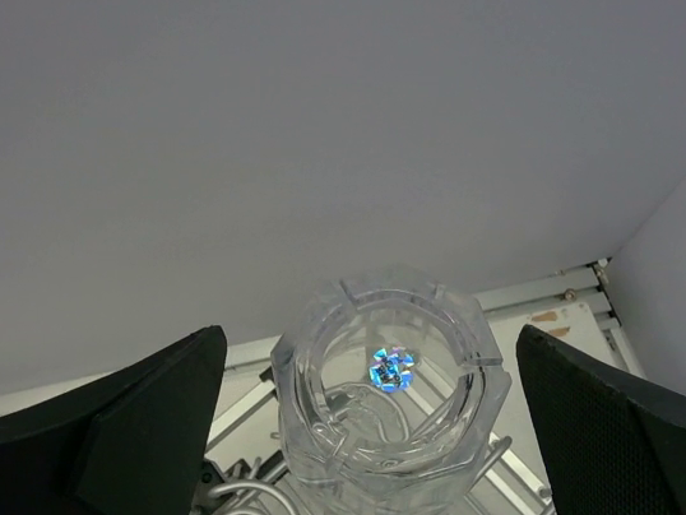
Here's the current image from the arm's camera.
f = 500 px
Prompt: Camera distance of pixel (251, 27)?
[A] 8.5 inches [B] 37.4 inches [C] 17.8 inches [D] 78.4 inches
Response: [A] 8.5 inches

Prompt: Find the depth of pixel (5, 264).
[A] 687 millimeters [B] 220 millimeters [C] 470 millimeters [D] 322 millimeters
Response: [D] 322 millimeters

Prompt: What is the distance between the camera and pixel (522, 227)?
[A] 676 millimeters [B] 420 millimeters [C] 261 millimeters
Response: [B] 420 millimeters

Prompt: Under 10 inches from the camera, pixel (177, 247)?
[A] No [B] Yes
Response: [A] No

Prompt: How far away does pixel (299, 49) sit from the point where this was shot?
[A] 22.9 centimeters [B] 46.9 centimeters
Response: [A] 22.9 centimeters

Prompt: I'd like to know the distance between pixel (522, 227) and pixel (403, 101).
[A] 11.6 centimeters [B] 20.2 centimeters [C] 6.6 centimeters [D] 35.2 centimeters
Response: [B] 20.2 centimeters

